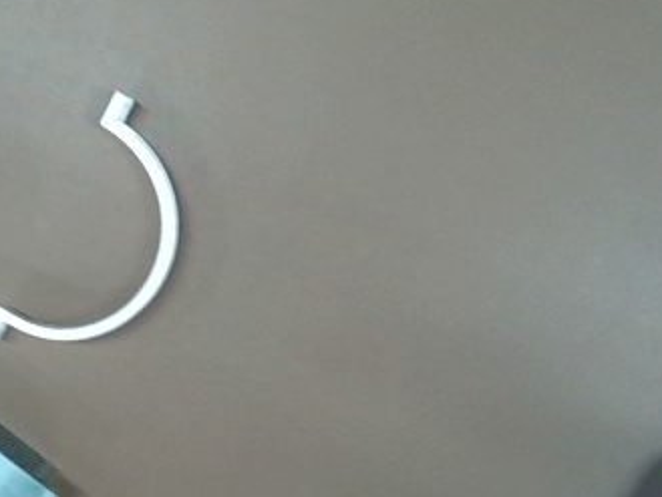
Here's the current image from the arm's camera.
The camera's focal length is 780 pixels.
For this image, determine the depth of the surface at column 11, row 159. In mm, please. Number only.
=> 541
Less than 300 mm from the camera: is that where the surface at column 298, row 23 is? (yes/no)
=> no
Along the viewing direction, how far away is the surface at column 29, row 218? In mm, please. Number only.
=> 544
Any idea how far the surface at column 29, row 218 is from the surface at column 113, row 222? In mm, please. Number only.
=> 62
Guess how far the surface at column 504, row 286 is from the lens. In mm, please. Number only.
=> 564
